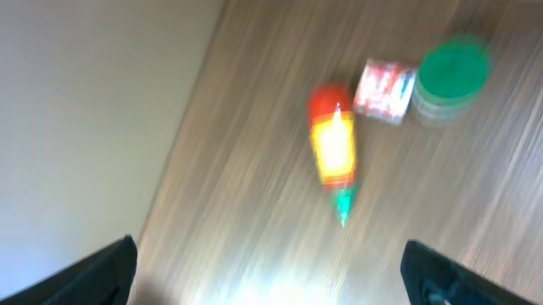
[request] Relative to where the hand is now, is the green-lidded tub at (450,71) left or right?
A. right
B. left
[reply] A.
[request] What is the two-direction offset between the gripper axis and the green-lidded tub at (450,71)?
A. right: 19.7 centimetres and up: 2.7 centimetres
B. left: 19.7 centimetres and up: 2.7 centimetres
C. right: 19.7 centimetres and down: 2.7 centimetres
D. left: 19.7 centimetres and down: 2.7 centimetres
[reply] A.
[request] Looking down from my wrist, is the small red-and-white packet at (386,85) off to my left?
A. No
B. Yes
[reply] A.
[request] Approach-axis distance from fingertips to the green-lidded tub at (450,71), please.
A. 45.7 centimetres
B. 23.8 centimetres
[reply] B.
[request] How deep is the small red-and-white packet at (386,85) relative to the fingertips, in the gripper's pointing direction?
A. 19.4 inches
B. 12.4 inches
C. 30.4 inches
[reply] B.
